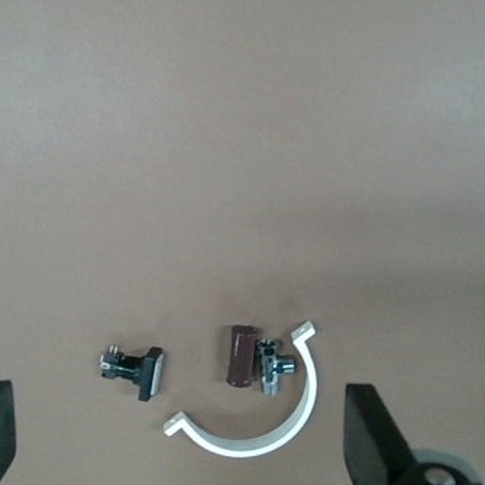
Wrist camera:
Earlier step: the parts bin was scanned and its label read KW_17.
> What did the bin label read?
KW_17
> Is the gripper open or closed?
The gripper is open, with its fingers wide apart.
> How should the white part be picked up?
Grip across its thin band
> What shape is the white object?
A half-circle arc with bent ends
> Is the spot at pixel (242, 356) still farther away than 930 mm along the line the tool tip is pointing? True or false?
false
